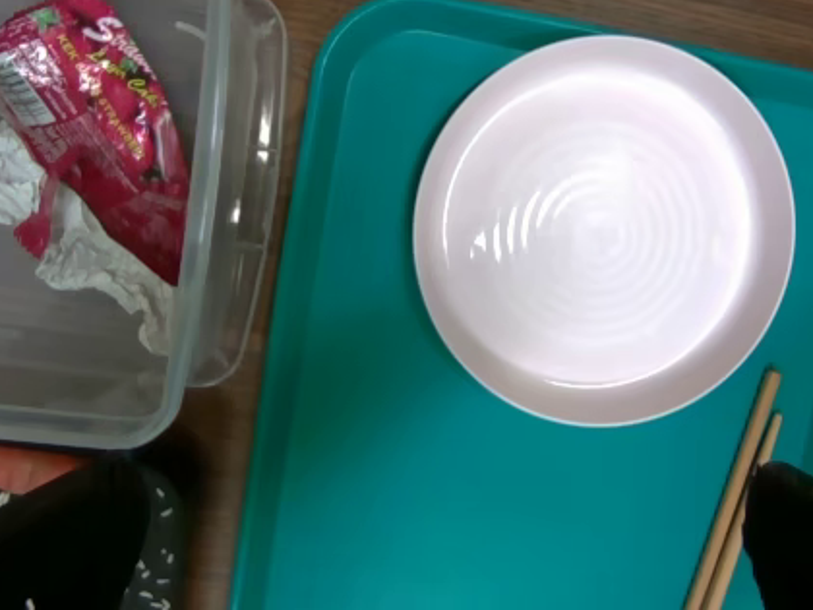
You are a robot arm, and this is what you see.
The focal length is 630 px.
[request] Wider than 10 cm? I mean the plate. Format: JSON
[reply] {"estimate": true}
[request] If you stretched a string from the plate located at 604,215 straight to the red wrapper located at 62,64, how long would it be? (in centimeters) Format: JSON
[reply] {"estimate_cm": 25.7}
